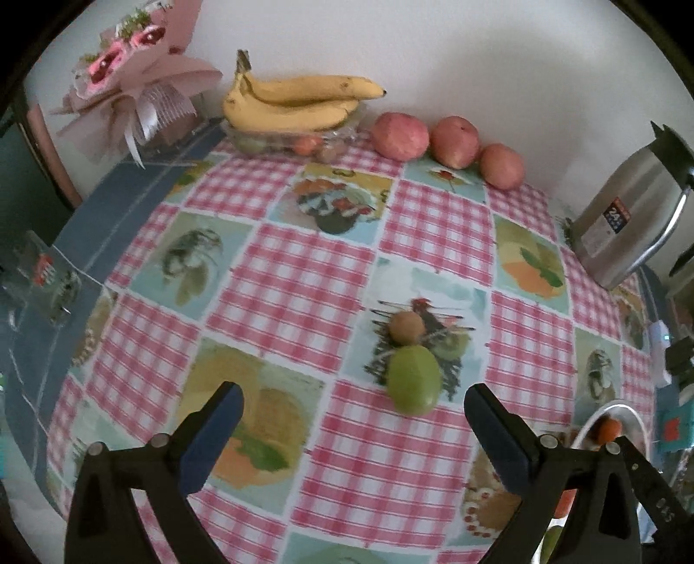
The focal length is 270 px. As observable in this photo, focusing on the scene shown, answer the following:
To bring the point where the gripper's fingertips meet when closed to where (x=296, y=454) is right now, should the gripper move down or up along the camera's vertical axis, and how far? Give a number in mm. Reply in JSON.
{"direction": "down", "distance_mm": 74}

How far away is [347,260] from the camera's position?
245 mm

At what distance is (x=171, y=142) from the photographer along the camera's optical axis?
318 mm

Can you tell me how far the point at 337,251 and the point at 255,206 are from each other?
0.367 ft

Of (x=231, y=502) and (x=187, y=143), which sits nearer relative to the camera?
(x=231, y=502)

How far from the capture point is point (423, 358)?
0.174m

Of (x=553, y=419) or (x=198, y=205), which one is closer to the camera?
(x=553, y=419)

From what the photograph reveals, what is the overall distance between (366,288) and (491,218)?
0.192 m

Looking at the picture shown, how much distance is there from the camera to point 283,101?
27.3 centimetres

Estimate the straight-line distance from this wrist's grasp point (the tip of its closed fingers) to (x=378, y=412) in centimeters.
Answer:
7.7

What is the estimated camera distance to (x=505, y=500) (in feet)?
0.507

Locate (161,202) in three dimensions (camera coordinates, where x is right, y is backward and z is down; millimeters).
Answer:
(-256, -272, -139)

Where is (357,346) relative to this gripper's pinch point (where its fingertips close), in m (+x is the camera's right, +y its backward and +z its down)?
(0.005, -0.081, -0.002)

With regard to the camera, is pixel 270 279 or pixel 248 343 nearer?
pixel 248 343

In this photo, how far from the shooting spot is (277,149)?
0.312 metres

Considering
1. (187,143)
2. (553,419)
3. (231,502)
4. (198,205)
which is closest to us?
(231,502)

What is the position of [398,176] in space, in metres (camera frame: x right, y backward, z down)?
(0.060, -0.307, -0.164)

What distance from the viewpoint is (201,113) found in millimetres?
349

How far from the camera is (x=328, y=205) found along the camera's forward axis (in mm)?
272

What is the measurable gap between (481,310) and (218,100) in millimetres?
558

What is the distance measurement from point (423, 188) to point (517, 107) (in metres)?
0.217

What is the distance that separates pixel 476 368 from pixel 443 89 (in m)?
0.371

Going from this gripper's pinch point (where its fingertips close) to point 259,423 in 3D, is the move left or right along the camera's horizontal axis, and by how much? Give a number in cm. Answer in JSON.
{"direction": "left", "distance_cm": 6.9}

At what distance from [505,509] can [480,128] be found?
1.559 feet

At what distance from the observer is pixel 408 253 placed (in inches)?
9.94

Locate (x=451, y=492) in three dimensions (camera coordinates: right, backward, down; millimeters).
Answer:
(79, -161, 147)

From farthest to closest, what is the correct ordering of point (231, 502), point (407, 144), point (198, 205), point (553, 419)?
1. point (407, 144)
2. point (198, 205)
3. point (553, 419)
4. point (231, 502)
